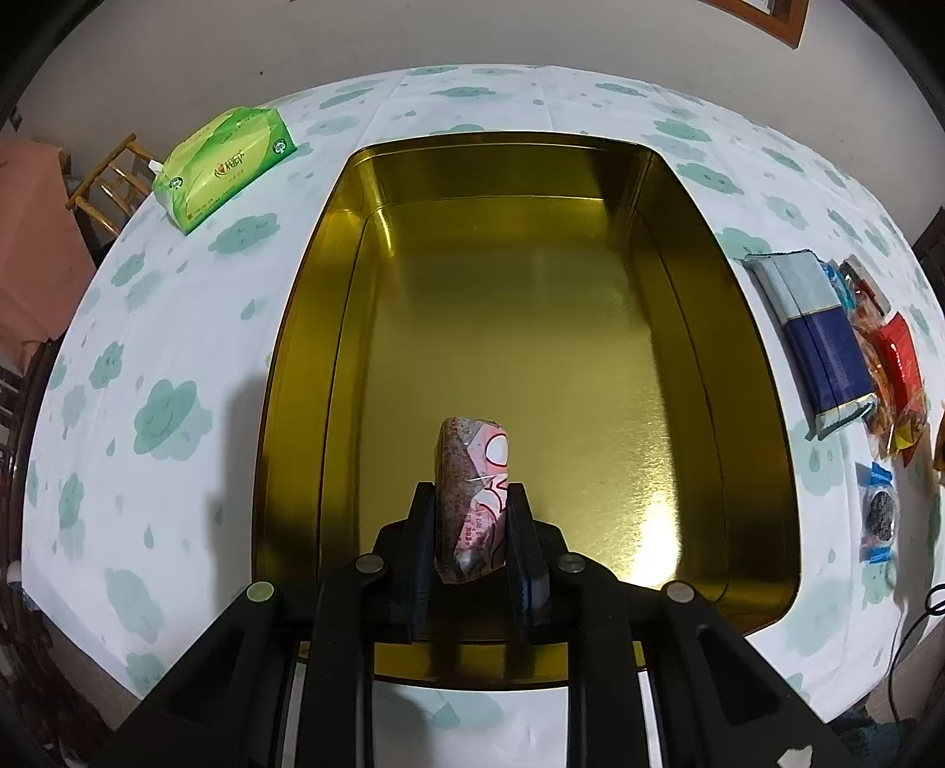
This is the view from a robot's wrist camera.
**How wide do my fingers need to spread to hold the pink snack (centimeters)? Round it.**
2 centimeters

**How long is the pink snack from one end to the other (centimeters)? Round it.**
5 centimeters

**What's the camera depth reading for the gold tin (centimeters)? Round it.**
11 centimeters

